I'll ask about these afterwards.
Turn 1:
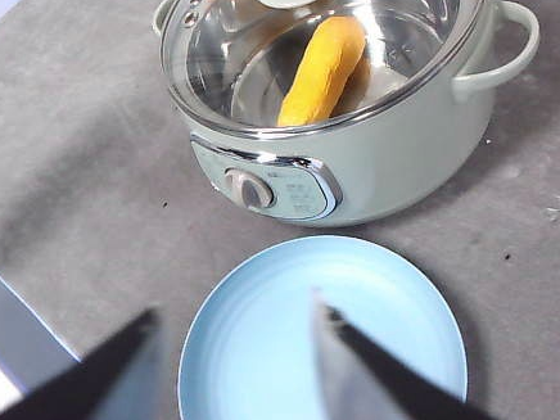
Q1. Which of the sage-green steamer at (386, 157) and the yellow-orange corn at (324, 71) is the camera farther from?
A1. the yellow-orange corn

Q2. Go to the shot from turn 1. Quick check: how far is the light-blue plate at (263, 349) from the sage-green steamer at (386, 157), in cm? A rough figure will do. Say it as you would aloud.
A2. seventeen centimetres

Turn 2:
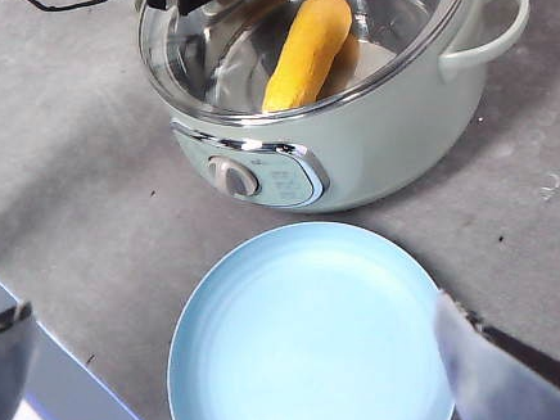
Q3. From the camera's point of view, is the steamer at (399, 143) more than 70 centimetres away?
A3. no

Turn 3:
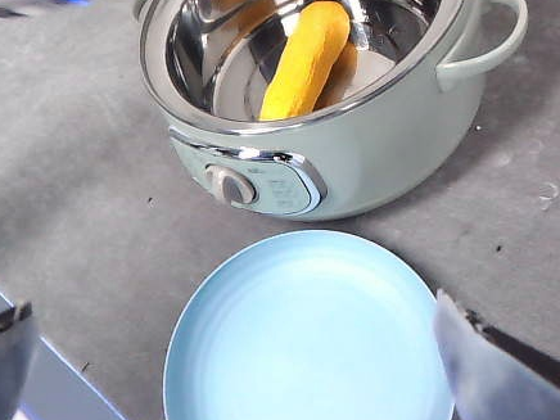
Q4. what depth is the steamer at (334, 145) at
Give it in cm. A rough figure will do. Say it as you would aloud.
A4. thirty-six centimetres

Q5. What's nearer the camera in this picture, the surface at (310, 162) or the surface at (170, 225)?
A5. the surface at (310, 162)

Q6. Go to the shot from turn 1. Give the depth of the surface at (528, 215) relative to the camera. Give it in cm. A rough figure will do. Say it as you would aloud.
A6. forty-four centimetres

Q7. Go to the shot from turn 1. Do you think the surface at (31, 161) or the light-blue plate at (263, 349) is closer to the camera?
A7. the light-blue plate at (263, 349)

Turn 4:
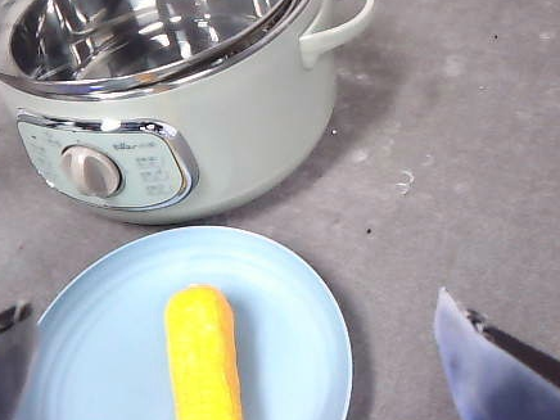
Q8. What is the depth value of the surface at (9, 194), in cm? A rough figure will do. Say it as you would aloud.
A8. forty-eight centimetres

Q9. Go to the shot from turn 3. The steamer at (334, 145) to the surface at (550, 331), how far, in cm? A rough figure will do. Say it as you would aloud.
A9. eighteen centimetres

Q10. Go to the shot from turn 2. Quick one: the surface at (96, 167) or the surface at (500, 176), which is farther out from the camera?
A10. the surface at (96, 167)

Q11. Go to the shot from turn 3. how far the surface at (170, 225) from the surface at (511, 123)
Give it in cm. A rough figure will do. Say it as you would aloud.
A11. twenty-nine centimetres

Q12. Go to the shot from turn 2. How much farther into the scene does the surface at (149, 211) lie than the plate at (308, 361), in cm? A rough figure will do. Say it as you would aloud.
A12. twelve centimetres

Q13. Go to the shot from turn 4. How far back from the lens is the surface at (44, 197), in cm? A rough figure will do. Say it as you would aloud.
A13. forty-seven centimetres

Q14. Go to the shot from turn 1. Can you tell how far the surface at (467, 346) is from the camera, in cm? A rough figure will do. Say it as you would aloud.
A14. forty centimetres

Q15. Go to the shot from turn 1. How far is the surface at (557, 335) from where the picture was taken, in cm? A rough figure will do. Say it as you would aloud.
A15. thirty-nine centimetres

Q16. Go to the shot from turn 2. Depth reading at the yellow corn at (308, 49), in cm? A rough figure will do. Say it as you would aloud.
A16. forty-four centimetres

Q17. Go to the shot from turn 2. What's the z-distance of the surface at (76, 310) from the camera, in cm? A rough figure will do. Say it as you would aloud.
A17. fifty centimetres

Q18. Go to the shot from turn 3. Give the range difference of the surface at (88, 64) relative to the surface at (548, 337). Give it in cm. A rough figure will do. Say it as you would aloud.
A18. twenty-nine centimetres

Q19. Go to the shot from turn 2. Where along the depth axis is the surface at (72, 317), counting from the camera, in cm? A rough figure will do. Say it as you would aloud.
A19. fifty centimetres

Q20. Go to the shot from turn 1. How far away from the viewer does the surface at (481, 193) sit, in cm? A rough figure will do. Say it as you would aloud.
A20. forty-six centimetres

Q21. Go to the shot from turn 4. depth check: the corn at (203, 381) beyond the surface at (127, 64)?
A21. no

